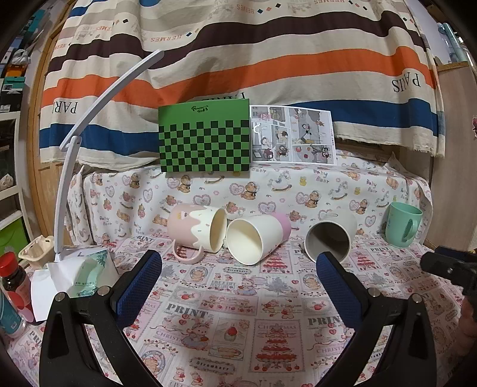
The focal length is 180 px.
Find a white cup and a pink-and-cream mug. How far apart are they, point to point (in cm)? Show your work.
White cup: pixel (250, 238), depth ≈ 32.1 cm
Pink-and-cream mug: pixel (194, 226), depth ≈ 29.5 cm
Gap in the image plane ≈ 9.8 cm
Depth gap = 32.1 − 29.5 = 2.6 cm
Straight-line distance = √(gap in the image plane² + depth gap²) = √(9.8² + 2.6²) = 10.1 cm
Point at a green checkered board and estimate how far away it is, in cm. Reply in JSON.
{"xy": [211, 145], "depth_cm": 31.6}
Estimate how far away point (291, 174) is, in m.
0.342
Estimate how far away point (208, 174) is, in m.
0.353
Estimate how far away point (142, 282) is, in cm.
7.8
